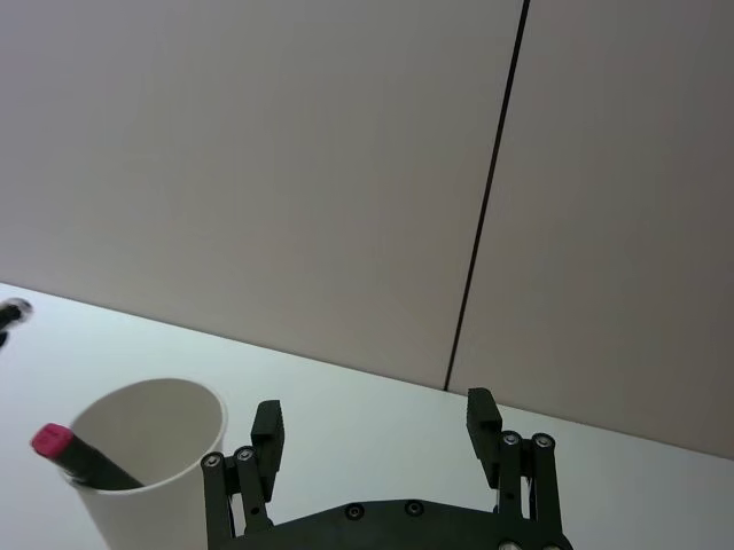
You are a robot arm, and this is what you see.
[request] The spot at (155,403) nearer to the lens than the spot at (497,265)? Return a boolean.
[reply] True
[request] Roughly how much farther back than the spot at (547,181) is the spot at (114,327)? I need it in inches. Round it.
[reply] 6 in.
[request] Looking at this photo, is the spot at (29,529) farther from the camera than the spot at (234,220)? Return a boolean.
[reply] False
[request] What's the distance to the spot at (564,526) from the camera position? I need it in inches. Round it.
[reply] 14 in.
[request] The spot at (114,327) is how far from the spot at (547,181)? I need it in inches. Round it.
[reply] 19 in.
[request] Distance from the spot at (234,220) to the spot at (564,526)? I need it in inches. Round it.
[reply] 15 in.
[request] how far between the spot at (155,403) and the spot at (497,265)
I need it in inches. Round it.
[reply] 11 in.
